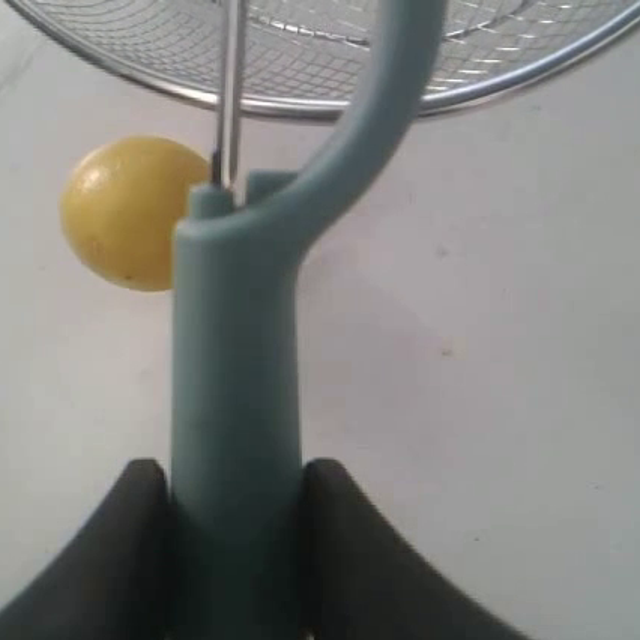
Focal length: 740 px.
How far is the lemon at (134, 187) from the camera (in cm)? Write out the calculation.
Physical span ≈ 5.3 cm
Endpoints: (103, 277), (152, 137)
Span in pixels = √((152 - 103)² + (277 - 137)²) = 148 px
Distance from the camera = focal length · physical span / span in pixels = 740 · 5.3 / 148 = 26.5 cm
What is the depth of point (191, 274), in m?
0.105
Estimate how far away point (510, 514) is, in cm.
24.2
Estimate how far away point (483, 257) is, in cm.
25.1
